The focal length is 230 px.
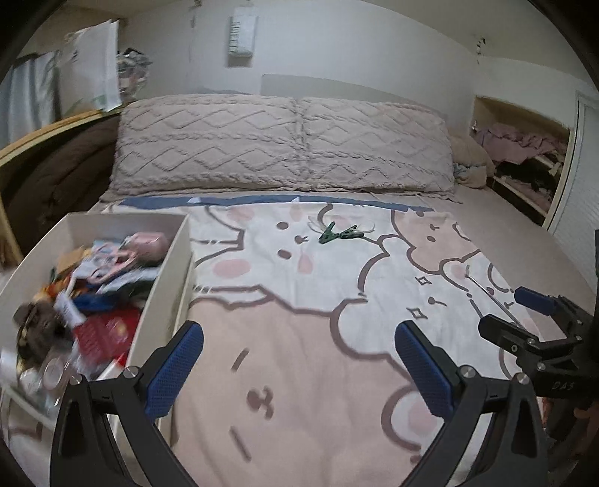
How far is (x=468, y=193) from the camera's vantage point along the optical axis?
0.876m

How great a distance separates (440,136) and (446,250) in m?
0.631

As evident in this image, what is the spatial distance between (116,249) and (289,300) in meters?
0.285

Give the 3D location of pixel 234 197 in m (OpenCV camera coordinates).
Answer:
(-0.160, -0.154, 0.565)

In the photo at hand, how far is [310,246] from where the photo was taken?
433mm

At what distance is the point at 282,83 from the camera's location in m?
0.923

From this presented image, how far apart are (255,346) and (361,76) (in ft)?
4.341

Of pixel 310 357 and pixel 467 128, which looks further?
pixel 467 128

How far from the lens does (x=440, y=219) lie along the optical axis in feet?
1.787

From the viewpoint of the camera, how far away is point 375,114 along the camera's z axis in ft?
2.352

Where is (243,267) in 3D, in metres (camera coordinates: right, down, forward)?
(-0.090, 0.017, 0.379)

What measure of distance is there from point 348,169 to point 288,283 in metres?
0.523

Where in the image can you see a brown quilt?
(56, 176)

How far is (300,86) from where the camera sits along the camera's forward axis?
3.084 feet

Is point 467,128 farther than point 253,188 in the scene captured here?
Yes

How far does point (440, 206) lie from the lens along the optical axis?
2.296 ft

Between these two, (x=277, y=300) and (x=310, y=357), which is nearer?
(x=310, y=357)

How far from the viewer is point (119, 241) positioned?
0.977ft
